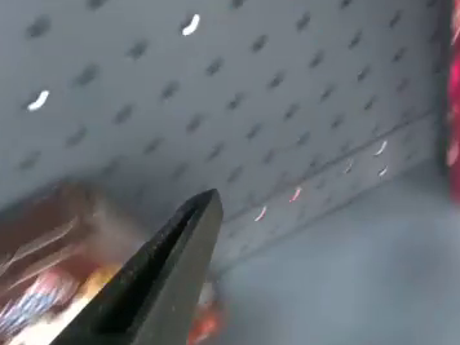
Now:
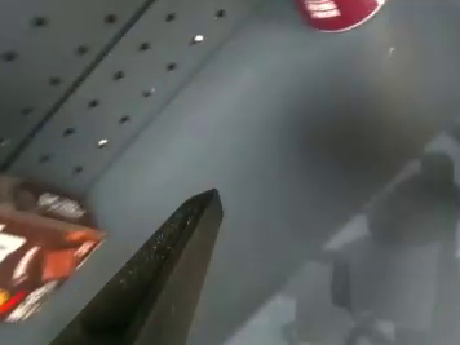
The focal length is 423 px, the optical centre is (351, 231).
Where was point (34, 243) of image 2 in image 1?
hidden
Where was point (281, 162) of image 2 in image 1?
[409, 312]
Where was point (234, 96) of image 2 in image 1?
[375, 240]
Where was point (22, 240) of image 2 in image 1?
hidden
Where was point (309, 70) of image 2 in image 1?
[448, 240]
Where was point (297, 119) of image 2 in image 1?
[431, 279]
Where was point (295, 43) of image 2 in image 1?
[438, 213]
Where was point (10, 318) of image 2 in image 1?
out of view
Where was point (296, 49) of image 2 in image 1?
[439, 219]
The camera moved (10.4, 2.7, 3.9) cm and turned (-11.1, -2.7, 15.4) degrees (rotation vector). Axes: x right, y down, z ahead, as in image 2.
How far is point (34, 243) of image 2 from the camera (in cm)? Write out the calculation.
Match in image 1: hidden, so can't triangulate
Estimated depth ≈ 25.1 cm
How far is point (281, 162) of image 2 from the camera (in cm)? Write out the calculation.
Match in image 1: (409, 312)
Lens distortion: small
With the camera's turn undone = (409, 312) rotated by (11.1, 2.7, -15.4) degrees = (437, 210)
Parallax in x = 437 − 281 = 156 px
Pixels from centre = 437 − 351 = 86 px
Depth = (focal length × move right − pixels from centre × move ahead) ÷ parallax = (423 × 10.4 − 86 × 3.9) ÷ 156 = (4399.2 − 335.4) ÷ 156 = 4063.8 ÷ 156 = 26.1 cm
